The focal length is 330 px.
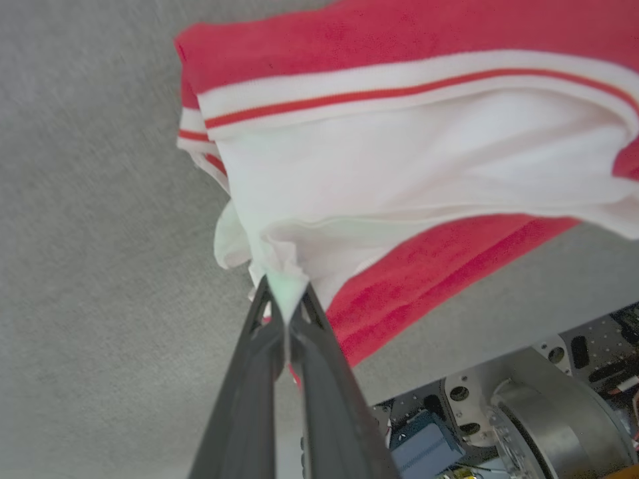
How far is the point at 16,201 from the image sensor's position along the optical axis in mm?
159

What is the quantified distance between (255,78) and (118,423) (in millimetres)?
233

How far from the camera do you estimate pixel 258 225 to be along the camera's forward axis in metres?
0.13

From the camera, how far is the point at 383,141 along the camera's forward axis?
14.3cm

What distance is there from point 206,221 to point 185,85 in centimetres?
6.5

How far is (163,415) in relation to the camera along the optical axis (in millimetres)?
208

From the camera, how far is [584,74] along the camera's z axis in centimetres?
14.4

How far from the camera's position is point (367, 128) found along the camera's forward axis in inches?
5.55

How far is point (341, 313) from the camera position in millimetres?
180

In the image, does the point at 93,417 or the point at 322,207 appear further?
the point at 93,417

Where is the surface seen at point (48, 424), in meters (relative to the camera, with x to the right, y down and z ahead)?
(-0.186, 0.129, 0.206)

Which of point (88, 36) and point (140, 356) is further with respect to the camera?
point (140, 356)

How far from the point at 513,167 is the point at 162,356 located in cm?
21.1

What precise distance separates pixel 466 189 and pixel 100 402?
0.25 m

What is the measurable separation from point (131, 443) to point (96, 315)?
104 millimetres

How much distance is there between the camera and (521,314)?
209 mm

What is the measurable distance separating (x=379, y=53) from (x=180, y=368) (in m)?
0.20

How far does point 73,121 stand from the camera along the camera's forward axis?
0.487 feet

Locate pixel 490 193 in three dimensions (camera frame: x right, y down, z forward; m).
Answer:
(0.077, -0.021, 0.154)

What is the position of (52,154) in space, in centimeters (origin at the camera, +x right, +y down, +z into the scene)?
(-13.7, -4.4, 15.2)

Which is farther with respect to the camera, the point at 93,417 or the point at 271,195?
the point at 93,417
